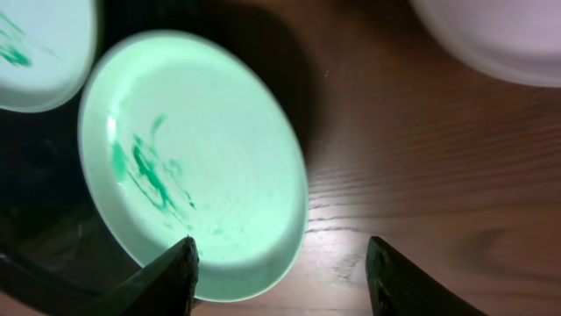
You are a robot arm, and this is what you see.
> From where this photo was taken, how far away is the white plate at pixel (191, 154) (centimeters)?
21.2
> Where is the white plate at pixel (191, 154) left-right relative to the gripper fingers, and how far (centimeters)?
left 6.5
